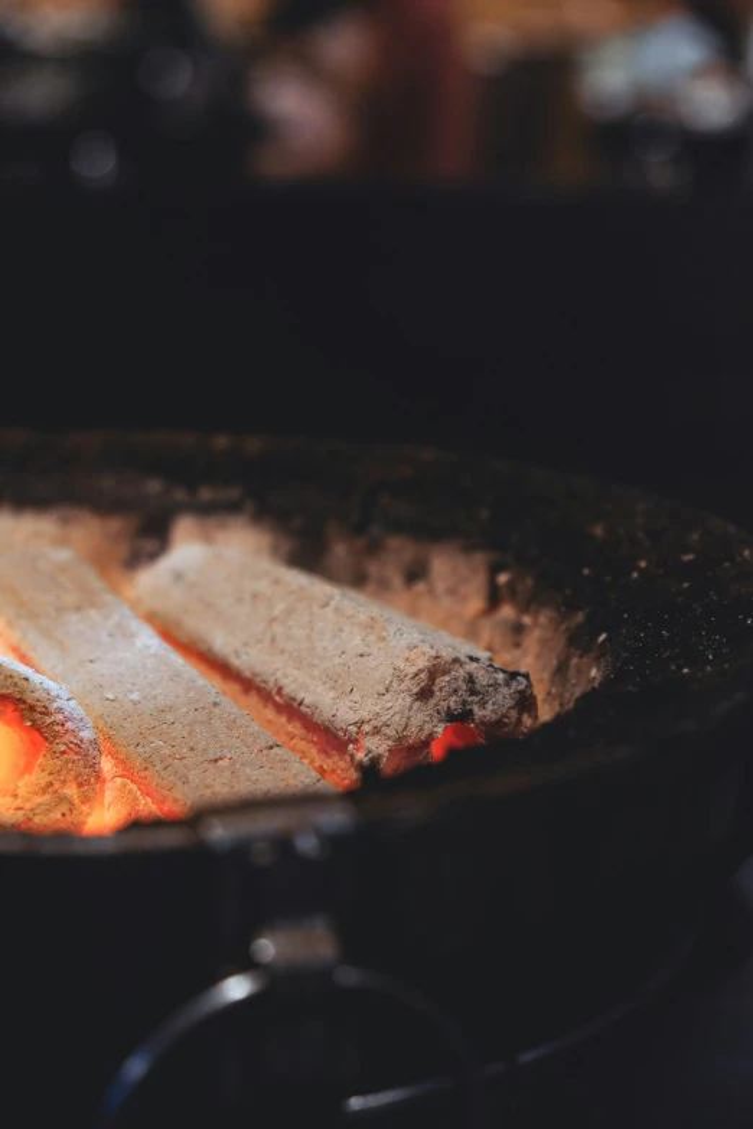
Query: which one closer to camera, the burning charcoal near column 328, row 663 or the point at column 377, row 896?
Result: the point at column 377, row 896
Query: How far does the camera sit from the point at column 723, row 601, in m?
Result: 0.430 metres
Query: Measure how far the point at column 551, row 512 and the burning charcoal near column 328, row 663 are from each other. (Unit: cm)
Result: 9.0 centimetres
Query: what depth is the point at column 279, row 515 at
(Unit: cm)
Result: 55.6 centimetres
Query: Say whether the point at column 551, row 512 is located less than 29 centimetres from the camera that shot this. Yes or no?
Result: no
